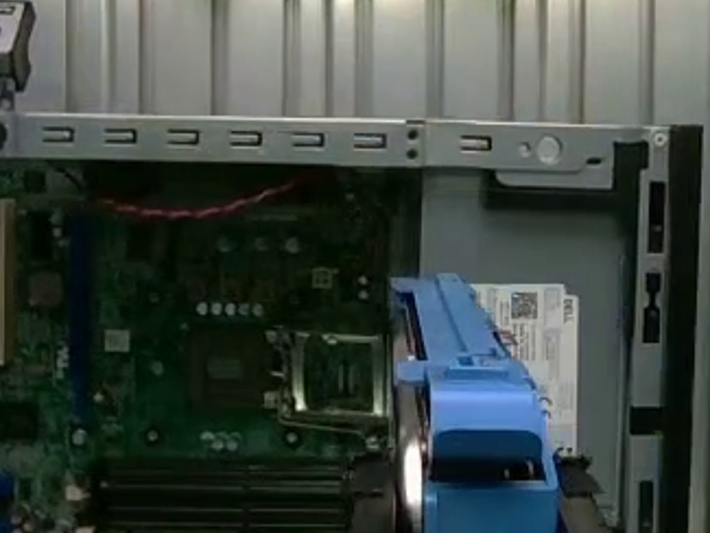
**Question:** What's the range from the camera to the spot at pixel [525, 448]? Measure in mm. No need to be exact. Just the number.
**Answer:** 136

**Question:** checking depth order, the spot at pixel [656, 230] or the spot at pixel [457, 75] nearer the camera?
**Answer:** spot at pixel [656, 230]

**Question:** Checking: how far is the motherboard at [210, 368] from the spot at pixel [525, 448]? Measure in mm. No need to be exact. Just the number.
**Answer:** 355

